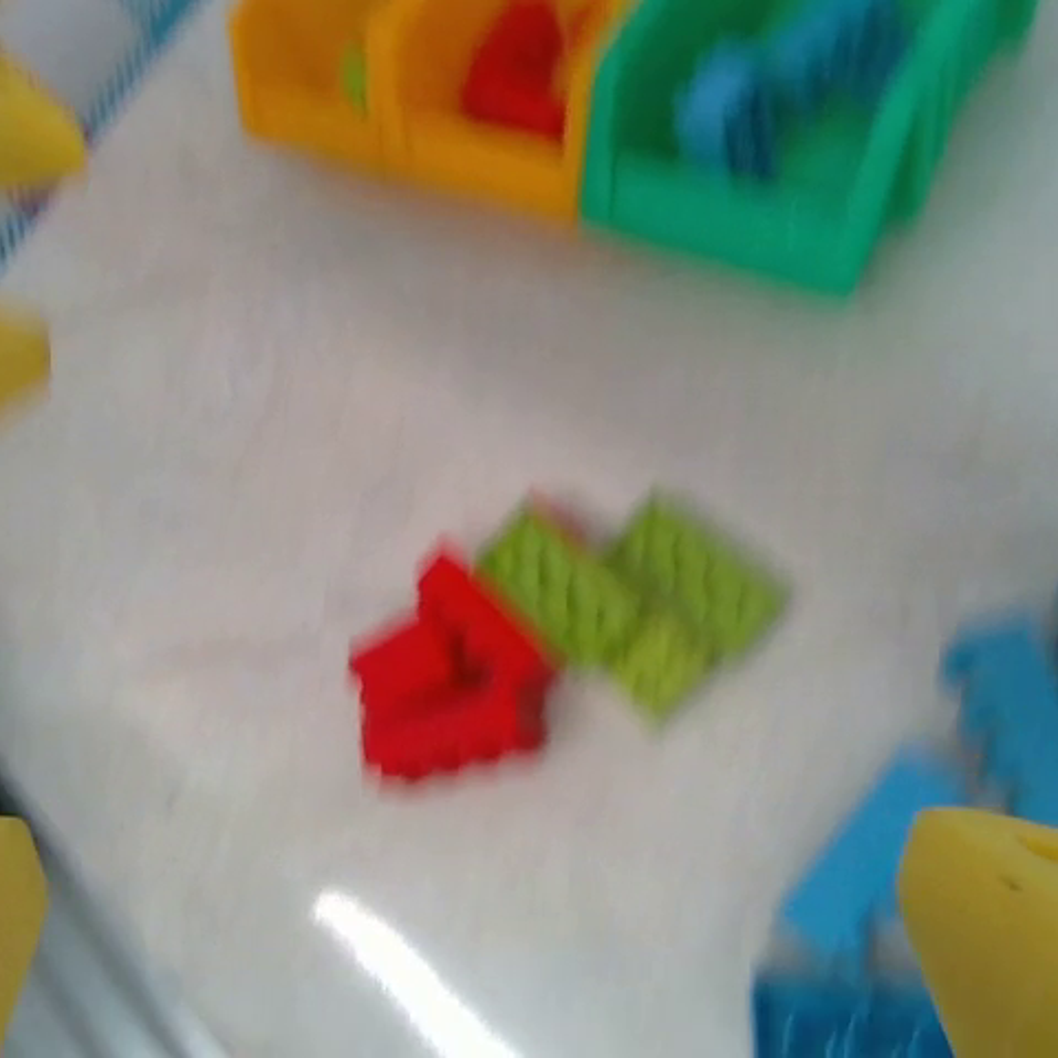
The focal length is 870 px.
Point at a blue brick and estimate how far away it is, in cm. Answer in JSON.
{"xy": [843, 898], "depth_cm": 24.4}
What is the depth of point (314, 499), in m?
0.421
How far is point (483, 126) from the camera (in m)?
0.427
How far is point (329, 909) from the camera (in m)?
0.343
